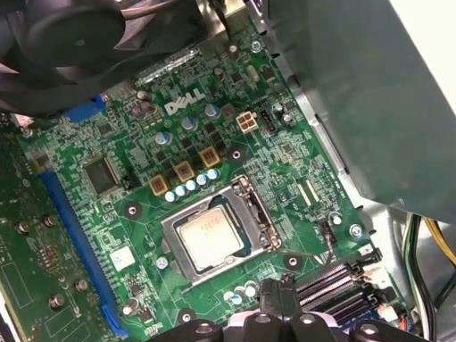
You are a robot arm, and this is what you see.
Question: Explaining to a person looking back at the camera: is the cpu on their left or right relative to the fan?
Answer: left

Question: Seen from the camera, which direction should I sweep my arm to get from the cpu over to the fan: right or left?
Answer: left

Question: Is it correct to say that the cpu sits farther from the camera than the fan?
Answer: yes

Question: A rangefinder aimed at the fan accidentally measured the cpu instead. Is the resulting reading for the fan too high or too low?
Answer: too high

